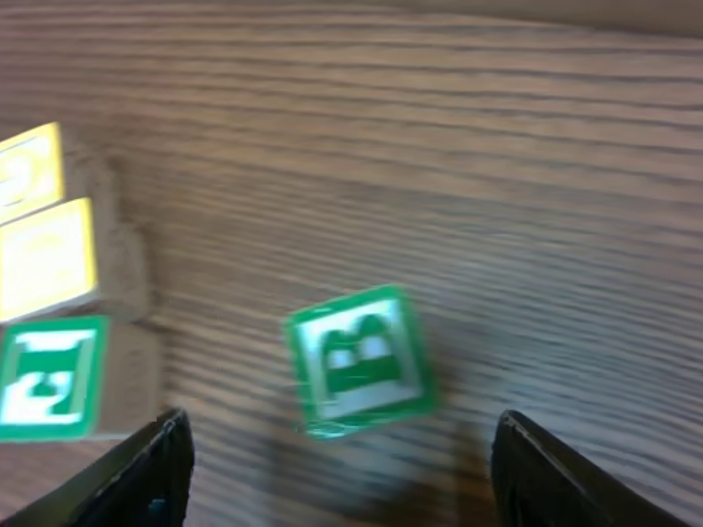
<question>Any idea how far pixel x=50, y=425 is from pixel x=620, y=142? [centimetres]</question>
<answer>~17.8 centimetres.</answer>
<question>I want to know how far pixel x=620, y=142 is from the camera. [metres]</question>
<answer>~0.149 metres.</answer>
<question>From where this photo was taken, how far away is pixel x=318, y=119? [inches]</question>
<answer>~6.6 inches.</answer>
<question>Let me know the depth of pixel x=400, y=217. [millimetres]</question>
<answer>~151 millimetres.</answer>
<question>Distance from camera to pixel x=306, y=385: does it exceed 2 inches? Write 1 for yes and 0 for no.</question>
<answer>1</answer>
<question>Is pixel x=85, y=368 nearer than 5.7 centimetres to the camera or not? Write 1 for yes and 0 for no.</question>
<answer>0</answer>
